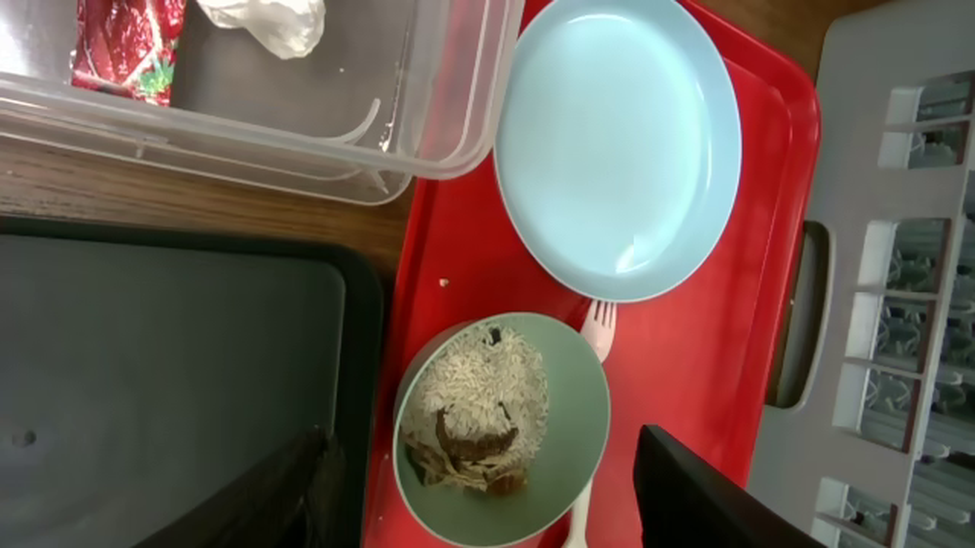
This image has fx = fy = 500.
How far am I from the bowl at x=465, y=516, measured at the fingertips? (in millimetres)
179 millimetres
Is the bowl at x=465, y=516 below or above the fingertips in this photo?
below
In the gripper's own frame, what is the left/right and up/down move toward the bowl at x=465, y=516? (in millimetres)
11 millimetres left, then 148 millimetres down
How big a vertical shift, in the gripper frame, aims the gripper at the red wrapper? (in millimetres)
75 millimetres up
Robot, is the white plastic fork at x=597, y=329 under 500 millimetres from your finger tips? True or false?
true
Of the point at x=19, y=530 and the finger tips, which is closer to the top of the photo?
the finger tips
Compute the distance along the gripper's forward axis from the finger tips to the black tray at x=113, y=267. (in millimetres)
114 millimetres
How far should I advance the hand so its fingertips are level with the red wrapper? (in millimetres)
138 millimetres
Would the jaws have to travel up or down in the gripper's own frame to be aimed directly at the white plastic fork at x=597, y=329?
down
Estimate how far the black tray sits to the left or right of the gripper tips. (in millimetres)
156 millimetres left
